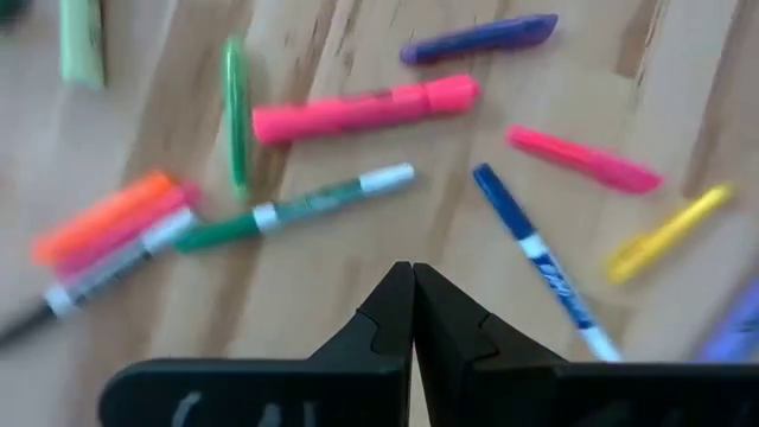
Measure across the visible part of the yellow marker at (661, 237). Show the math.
Physical size ≈ 9.0 cm
Edges: (607, 276), (732, 187)
Size in the image = sqrt((732 - 607)^2 + (276 - 187)^2) = 153 px
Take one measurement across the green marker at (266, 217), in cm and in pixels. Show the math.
Physical size ≈ 13.6 cm
Edges: (176, 247), (413, 169)
Size in the image = sqrt((413 - 176)^2 + (247 - 169)^2) = 250 px
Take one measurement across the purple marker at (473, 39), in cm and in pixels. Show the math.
Physical size ≈ 8.6 cm
Edges: (401, 52), (554, 26)
Size in the image = sqrt((554 - 401)^2 + (52 - 26)^2) = 155 px
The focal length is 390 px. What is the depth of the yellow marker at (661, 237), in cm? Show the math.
Depth = focal length * physical size / size in the image = 390 * 9.0 / 153 = 22.9 cm
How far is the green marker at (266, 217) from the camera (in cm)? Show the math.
Depth = focal length * physical size / size in the image = 390 * 13.6 / 250 = 21.2 cm
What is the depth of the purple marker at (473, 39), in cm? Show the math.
Depth = focal length * physical size / size in the image = 390 * 8.6 / 155 = 21.6 cm
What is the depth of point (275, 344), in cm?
21.6
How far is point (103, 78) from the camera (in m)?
0.215
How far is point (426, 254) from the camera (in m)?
0.217
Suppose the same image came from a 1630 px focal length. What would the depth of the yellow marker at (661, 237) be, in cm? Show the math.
Depth = focal length * physical size / size in the image = 1630 * 9.0 / 153 = 95.9 cm
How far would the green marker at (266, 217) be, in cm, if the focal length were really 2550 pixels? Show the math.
Depth = focal length * physical size / size in the image = 2550 * 13.6 / 250 = 138.7 cm
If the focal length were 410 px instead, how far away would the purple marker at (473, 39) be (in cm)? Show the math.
Depth = focal length * physical size / size in the image = 410 * 8.6 / 155 = 22.7 cm
